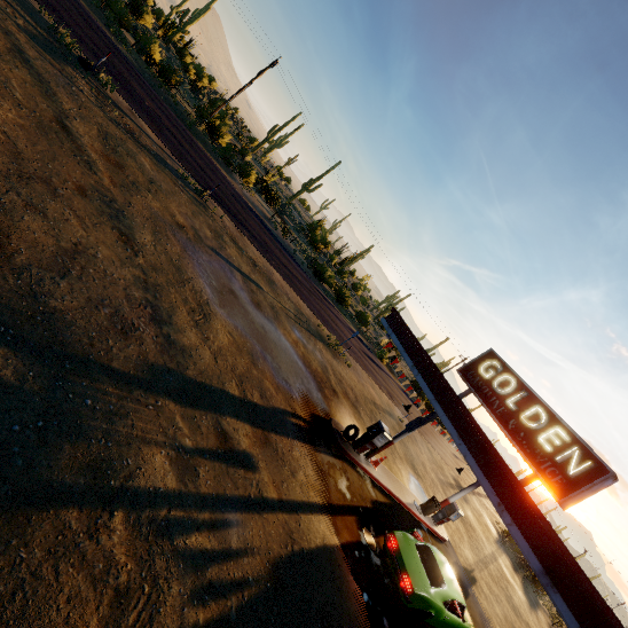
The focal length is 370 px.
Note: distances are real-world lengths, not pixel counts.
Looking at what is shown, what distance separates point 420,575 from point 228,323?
9.40 metres

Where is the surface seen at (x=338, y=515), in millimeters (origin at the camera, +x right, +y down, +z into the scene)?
(734, 5883, 10791)

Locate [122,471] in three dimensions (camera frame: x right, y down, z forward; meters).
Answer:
(-2.89, 2.37, 5.68)

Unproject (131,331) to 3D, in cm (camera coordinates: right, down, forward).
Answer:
(-381, 37, 781)

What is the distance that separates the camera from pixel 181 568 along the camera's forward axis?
5538mm

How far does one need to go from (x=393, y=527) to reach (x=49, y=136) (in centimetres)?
1683

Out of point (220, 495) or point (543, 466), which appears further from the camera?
point (543, 466)

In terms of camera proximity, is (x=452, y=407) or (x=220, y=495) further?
(x=452, y=407)

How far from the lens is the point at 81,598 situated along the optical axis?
4.35m

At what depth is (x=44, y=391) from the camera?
5.44 metres

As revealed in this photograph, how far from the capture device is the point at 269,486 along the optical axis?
28.4ft

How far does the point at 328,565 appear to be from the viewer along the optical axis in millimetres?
8718

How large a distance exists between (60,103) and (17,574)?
12.8 metres

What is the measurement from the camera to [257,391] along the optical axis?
11.1 meters

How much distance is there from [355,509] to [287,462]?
377 cm

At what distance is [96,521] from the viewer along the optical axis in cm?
497

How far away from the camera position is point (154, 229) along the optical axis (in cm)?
1183

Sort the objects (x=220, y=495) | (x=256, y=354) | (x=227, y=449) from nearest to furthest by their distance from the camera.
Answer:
1. (x=220, y=495)
2. (x=227, y=449)
3. (x=256, y=354)

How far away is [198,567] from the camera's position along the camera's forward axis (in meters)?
5.81

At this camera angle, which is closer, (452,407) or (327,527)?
(327,527)

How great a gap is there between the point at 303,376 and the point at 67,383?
1037 cm

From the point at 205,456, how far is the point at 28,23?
16.1 meters

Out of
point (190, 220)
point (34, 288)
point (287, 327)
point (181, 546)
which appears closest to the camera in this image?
point (181, 546)
